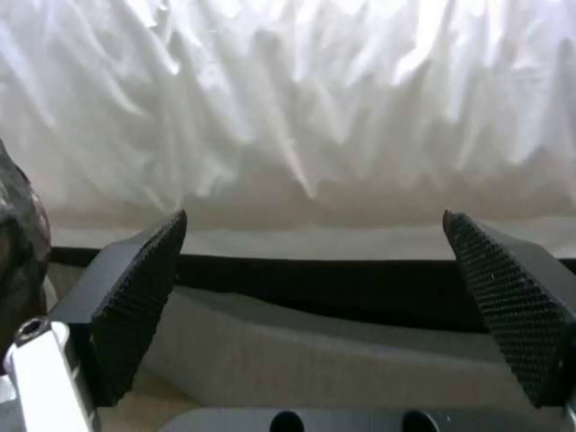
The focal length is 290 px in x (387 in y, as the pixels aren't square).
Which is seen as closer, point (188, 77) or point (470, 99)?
point (470, 99)

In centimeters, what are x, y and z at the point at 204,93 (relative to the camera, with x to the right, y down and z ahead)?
(-10.2, -10.8, 36.0)

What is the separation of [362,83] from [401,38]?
0.170ft

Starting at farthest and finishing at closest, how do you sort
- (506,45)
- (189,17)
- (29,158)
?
(29,158) → (189,17) → (506,45)

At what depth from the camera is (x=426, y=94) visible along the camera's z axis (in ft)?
1.002

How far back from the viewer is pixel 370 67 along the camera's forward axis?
31.6cm

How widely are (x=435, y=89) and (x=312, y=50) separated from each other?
5.25 inches

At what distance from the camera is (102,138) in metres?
0.395

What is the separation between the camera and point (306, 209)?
0.363 m

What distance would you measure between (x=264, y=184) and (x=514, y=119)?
0.268 meters

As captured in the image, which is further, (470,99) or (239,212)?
(239,212)

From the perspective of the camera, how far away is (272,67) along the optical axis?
0.340m

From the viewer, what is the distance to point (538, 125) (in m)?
0.285

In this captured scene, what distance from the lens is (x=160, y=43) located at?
0.363m

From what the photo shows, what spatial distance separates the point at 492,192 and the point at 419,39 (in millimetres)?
141

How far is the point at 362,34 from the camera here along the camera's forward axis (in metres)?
0.318

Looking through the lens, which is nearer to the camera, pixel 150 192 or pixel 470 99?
pixel 470 99

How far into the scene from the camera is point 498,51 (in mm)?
292

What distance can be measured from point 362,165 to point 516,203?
159 millimetres

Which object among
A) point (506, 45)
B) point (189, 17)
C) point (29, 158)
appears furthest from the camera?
point (29, 158)

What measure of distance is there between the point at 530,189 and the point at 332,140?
0.203 m

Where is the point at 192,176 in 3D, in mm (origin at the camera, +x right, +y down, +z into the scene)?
(-124, -34, 385)

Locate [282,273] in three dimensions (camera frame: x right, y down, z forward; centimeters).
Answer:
(-0.7, 6.5, 41.6)
